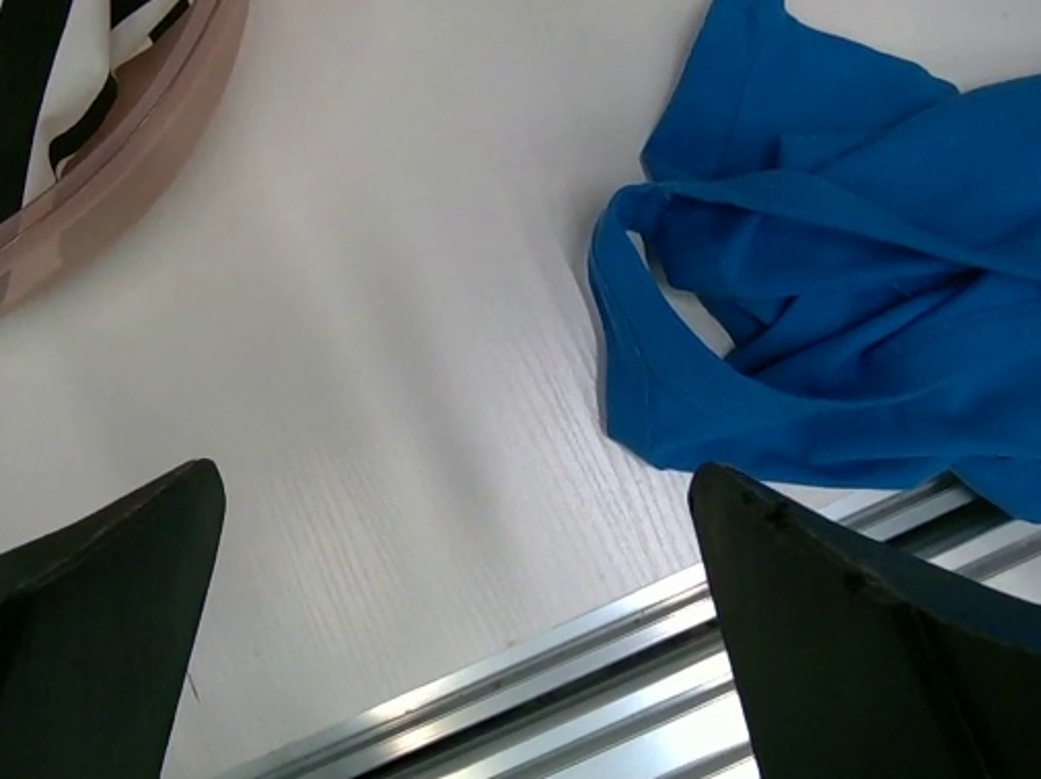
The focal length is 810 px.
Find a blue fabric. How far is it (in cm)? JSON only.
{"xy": [904, 241], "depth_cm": 30.7}
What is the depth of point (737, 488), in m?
0.131
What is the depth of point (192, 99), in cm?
26.8
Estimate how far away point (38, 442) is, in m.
0.354
